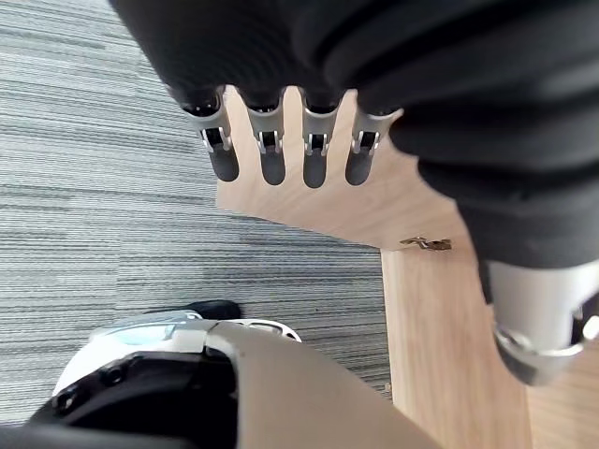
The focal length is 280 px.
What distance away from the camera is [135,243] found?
1.861ft

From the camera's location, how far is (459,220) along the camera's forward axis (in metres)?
0.452

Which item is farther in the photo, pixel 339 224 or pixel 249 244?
pixel 249 244

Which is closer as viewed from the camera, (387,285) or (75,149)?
(75,149)

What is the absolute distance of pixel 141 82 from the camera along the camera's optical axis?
2.075 ft

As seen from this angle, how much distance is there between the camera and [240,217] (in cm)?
64.6

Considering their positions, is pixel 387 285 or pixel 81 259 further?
pixel 387 285

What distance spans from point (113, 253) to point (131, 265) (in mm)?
38

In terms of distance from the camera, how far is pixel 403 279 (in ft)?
2.204

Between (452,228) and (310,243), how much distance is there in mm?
315

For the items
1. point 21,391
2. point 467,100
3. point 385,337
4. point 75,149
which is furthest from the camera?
point 385,337

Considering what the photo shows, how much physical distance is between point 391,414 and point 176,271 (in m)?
0.598

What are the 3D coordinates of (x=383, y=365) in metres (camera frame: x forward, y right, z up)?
(0.692, 0.181, -0.319)

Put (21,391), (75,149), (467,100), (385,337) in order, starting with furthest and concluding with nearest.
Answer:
(385,337)
(75,149)
(21,391)
(467,100)

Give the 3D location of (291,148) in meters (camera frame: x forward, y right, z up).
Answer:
(0.325, -0.019, 0.098)

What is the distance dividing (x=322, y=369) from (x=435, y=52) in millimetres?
69

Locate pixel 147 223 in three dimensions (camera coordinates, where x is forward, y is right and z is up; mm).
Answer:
(582, -329, 22)

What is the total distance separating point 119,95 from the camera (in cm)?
61.1

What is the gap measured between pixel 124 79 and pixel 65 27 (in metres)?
0.161

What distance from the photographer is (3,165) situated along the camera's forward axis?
1.704 feet

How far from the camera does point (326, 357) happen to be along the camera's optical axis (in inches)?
3.27

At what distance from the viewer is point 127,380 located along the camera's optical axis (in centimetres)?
6.4

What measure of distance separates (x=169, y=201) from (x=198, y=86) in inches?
23.61
